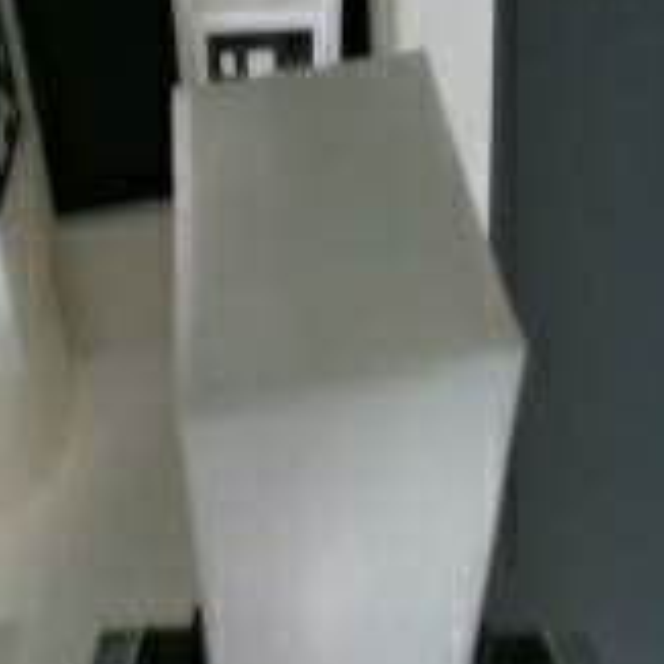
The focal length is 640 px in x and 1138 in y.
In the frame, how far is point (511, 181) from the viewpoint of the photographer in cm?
18.7

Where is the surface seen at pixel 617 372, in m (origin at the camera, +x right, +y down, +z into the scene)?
(0.094, 0.008, 0.219)

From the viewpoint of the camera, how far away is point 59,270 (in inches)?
6.57

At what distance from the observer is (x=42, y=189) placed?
15.8cm

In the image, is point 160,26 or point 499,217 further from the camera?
point 499,217

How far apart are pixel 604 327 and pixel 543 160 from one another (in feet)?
0.15

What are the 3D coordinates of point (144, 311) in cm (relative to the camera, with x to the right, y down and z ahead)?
(-5.2, -0.3, 17.5)

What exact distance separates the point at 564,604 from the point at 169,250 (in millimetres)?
170

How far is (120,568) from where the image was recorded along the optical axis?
167 millimetres

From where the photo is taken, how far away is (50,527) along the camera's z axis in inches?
6.61

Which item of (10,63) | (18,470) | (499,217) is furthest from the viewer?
(499,217)

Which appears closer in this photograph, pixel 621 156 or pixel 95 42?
pixel 95 42

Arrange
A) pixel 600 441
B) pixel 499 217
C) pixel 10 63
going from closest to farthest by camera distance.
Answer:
pixel 10 63 → pixel 499 217 → pixel 600 441

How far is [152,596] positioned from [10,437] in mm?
43

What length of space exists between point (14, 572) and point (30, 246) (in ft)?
0.16

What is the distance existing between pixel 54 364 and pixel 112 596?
0.04 meters

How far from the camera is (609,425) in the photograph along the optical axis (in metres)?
0.23

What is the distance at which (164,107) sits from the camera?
0.16 meters

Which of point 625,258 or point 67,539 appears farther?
point 625,258

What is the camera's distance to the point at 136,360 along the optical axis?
180 mm

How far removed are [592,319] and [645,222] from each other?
2.2 centimetres

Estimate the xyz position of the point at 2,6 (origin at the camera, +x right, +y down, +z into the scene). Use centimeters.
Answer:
(-7.3, -4.1, 13.9)

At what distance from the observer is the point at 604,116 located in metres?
0.19
